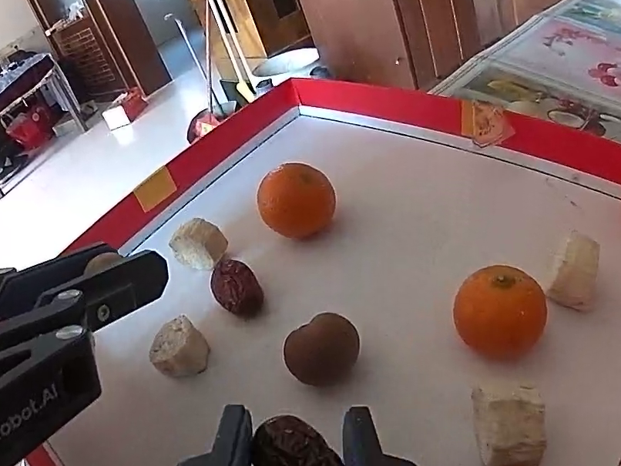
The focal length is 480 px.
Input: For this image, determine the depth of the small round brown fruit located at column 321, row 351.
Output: About 15.5 centimeters
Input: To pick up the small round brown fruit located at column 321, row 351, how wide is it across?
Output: About 2.6 centimeters
